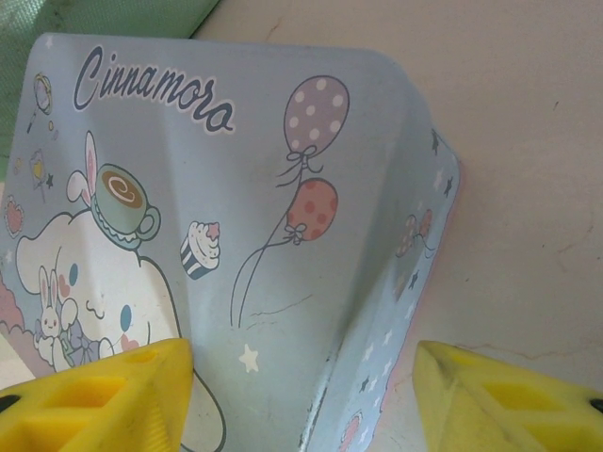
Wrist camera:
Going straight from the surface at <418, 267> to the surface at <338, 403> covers 51 mm.
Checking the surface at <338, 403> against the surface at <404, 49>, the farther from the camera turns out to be the surface at <404, 49>.
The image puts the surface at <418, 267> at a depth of 114 mm.
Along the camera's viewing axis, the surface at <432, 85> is 139 mm out.
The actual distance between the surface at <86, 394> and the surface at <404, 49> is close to 152 mm.
